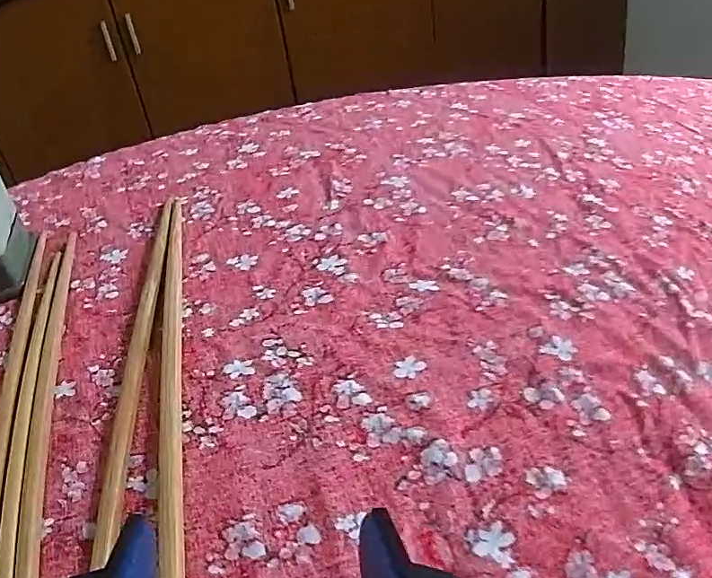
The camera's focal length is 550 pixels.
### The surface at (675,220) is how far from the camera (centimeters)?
24.7

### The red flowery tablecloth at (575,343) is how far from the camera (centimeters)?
18.3

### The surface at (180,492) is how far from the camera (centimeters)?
14.3

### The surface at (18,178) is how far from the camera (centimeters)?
116.8

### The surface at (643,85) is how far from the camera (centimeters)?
40.3

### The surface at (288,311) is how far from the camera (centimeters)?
20.3

